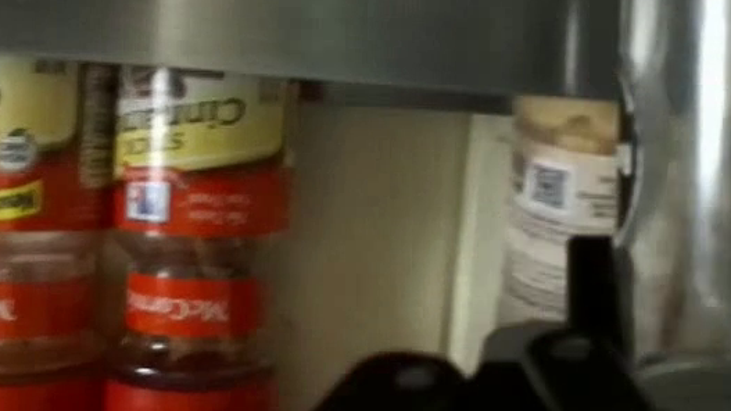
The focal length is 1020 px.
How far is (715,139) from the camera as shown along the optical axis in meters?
0.137

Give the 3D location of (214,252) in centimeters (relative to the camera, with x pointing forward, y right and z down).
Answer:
(27.0, -3.7, 1.2)

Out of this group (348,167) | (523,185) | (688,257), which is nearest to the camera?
(688,257)

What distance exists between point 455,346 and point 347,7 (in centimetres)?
11.5

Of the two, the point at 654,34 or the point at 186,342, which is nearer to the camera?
the point at 654,34

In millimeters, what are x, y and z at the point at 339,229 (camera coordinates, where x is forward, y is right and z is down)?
(294, -7, 7)

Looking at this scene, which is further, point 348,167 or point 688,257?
point 348,167

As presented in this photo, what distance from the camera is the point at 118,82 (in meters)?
0.275

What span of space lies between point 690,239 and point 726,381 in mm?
20

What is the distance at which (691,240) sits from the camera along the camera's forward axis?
0.457 feet

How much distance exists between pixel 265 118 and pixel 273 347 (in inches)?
2.60

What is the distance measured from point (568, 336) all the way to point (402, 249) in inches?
6.64

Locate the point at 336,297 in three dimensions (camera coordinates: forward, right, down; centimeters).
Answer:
(29.4, -0.7, 2.6)

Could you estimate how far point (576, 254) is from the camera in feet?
0.500

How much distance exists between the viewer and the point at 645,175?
5.72 inches

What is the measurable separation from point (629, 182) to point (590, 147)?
8.7 cm

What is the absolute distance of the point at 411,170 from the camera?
11.51 inches

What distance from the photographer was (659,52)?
5.61 inches

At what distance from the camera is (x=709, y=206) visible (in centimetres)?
13.8

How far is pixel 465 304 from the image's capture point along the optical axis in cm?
29.1

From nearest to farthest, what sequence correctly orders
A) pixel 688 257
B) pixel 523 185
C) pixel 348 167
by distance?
pixel 688 257 < pixel 523 185 < pixel 348 167

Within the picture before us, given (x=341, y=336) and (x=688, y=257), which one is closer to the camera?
(x=688, y=257)

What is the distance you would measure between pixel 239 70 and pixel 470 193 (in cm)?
9.4
